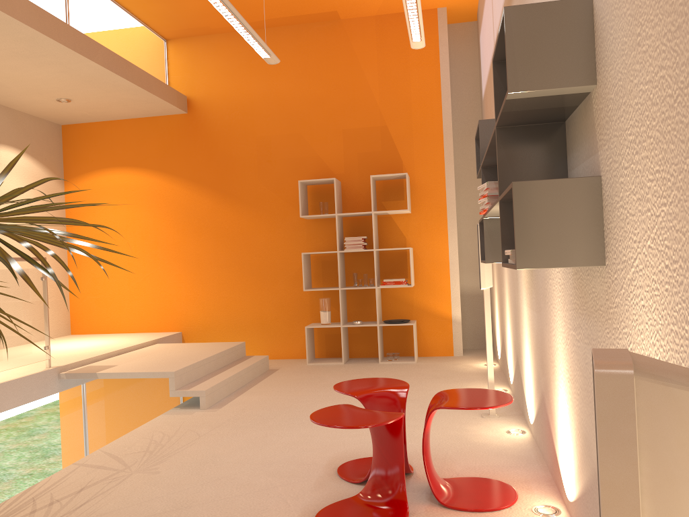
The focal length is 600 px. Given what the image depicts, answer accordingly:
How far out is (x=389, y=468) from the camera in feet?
8.81

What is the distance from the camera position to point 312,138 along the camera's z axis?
22.5 feet

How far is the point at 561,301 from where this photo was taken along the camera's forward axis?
2.46 metres

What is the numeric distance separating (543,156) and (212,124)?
5.48m

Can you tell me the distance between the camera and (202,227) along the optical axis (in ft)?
23.2

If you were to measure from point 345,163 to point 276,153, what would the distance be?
0.82 meters

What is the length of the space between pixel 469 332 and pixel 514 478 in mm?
4165

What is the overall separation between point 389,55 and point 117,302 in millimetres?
4358

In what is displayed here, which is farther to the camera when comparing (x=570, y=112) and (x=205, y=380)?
(x=205, y=380)

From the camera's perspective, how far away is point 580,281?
209cm

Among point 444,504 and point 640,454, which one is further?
point 444,504

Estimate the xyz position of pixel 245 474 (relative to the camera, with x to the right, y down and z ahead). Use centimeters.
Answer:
(-53, 115, 317)

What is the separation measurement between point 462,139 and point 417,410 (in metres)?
3.82

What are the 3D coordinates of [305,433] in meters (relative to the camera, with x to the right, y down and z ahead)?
(-0.26, 1.14, 3.88)

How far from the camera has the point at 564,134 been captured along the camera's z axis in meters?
2.21

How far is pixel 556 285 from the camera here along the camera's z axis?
2.57 meters

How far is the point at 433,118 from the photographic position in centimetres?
661

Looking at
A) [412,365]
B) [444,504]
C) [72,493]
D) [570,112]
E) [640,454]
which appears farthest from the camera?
[412,365]

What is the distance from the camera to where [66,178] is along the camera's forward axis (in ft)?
24.2

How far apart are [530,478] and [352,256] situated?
408cm

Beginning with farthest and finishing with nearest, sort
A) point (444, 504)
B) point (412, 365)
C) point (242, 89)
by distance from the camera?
point (242, 89) → point (412, 365) → point (444, 504)

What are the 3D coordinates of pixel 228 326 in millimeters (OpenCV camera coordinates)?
(-1367, 805, 7030)

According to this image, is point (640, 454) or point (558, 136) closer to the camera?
point (640, 454)
